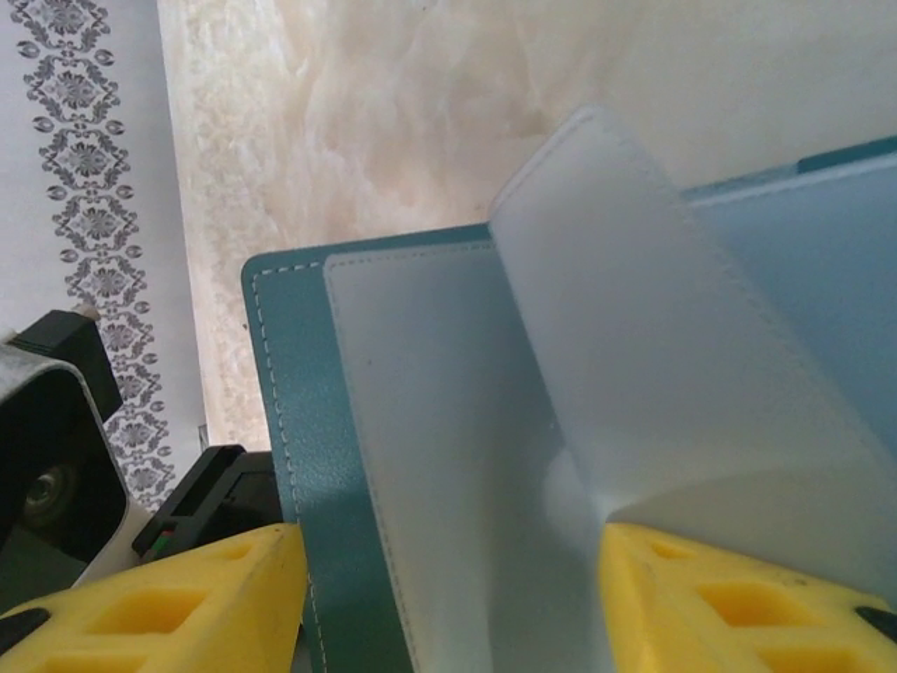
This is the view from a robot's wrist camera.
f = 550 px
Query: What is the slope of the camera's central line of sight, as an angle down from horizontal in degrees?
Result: 32
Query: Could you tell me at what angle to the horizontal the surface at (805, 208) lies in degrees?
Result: 30
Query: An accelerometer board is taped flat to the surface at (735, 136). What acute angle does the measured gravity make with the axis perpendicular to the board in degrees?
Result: 0
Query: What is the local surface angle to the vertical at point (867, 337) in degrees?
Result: 76
